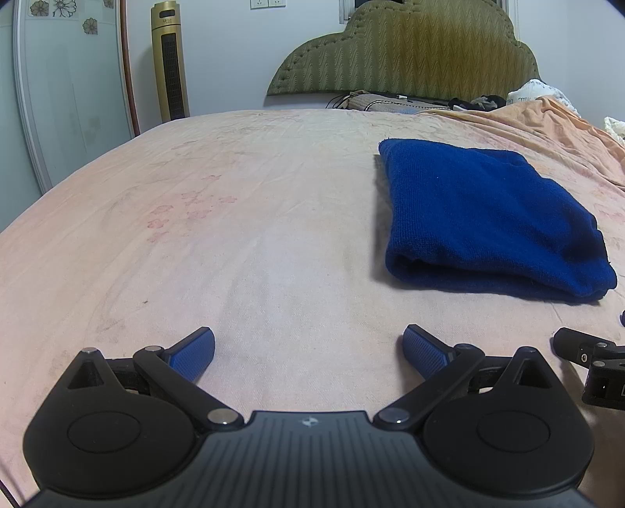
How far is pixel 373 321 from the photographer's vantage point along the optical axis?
6.29 inches

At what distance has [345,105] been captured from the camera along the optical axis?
1253 mm

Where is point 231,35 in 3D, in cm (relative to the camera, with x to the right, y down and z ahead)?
(-38.4, -110.4, 109.1)

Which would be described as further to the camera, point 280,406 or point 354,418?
point 280,406

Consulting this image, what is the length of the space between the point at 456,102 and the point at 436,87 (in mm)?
317

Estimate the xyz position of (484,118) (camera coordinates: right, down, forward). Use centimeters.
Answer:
(44.8, -36.0, 58.7)

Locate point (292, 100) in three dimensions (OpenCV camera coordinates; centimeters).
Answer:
(-8.7, -81.3, 134.4)

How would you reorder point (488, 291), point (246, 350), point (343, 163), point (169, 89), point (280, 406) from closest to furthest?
point (280, 406)
point (246, 350)
point (488, 291)
point (343, 163)
point (169, 89)

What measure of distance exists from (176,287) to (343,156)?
0.280 m

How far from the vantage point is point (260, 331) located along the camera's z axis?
6.05 inches

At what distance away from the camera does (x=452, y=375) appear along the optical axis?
0.072m

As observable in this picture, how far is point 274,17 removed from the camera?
1065mm

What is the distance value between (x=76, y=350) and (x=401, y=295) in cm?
20.3

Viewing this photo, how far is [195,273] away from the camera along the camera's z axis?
18.9 centimetres

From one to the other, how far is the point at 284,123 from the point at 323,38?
1.009 metres

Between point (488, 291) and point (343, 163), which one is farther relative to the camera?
point (343, 163)

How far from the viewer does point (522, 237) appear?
7.39 inches

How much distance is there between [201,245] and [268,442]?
0.610 feet

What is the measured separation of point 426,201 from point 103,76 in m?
1.472

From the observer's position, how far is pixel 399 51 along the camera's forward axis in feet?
3.912

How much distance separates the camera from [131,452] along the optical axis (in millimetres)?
42

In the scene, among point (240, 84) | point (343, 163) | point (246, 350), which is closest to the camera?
point (246, 350)
